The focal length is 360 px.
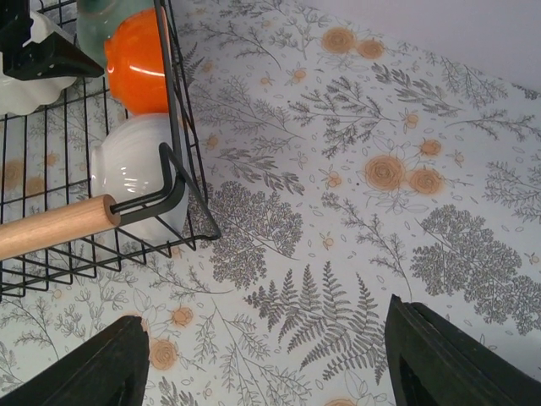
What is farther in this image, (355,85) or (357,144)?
(355,85)

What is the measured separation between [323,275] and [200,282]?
122 mm

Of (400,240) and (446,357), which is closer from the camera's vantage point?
(446,357)

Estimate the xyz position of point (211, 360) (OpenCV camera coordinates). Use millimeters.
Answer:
(-56, 148, 337)

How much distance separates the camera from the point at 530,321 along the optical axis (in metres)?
0.319

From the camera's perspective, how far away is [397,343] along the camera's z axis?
92 mm

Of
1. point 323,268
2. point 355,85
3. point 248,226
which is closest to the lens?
point 323,268

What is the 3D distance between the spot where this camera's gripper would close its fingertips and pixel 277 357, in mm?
260

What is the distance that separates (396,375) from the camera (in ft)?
0.308

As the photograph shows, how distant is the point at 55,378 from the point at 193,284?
31.2cm

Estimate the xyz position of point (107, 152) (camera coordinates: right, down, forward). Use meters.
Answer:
(-0.132, -0.041, 0.289)

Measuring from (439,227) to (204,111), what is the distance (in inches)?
11.34

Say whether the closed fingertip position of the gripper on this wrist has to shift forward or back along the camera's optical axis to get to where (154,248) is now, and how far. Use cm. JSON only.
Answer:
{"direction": "forward", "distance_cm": 22.4}

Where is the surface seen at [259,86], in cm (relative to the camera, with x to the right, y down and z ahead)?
(-1.3, -13.9, 43.5)

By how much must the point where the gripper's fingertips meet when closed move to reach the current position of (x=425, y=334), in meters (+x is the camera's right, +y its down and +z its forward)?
(0.034, -0.007, -0.019)

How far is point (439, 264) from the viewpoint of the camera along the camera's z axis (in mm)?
344

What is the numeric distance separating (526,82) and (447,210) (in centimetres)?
16.7

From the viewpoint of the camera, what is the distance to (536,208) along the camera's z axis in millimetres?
351

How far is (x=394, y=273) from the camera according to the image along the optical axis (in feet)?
1.132

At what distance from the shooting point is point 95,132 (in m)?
0.441

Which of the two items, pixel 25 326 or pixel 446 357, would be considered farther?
pixel 25 326

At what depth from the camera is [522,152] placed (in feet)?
1.214

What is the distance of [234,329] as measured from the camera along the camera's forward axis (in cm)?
34.4

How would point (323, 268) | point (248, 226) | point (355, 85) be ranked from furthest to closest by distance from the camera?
1. point (355, 85)
2. point (248, 226)
3. point (323, 268)

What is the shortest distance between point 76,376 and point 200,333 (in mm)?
304

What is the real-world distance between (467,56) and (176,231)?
0.361 metres

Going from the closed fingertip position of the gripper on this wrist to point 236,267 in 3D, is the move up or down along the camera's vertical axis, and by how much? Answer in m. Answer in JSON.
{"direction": "down", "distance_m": 0.030}
